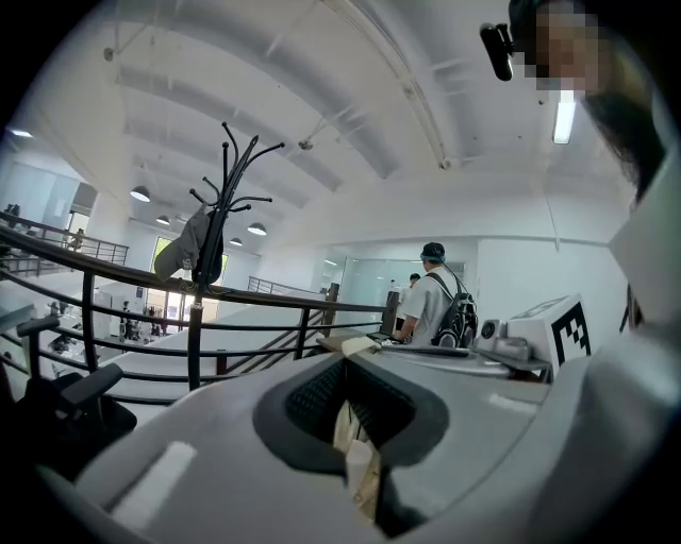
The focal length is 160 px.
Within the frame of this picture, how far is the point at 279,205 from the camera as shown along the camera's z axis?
4629mm

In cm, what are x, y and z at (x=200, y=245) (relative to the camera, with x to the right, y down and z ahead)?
(-47.6, -9.5, 44.7)

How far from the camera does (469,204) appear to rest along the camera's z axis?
1928 mm

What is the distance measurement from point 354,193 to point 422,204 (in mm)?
1621

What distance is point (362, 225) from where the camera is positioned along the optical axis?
3181 millimetres

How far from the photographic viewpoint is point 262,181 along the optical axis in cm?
369.6

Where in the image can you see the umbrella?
(355, 468)

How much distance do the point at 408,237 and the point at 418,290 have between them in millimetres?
1797

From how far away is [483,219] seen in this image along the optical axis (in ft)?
5.830

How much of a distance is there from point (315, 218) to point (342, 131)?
94.22 inches

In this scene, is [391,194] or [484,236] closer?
[484,236]

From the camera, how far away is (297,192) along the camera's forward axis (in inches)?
165.56

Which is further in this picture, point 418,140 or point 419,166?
point 419,166

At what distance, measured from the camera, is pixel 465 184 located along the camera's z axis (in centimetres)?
200.3

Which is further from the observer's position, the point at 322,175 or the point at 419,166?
the point at 322,175

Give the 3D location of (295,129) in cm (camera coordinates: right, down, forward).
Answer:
(-79.5, -255.7, 223.1)

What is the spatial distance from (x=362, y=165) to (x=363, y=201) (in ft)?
2.472

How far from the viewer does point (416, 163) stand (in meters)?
2.471

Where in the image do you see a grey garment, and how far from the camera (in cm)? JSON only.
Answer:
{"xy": [189, 248], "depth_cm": 39.2}
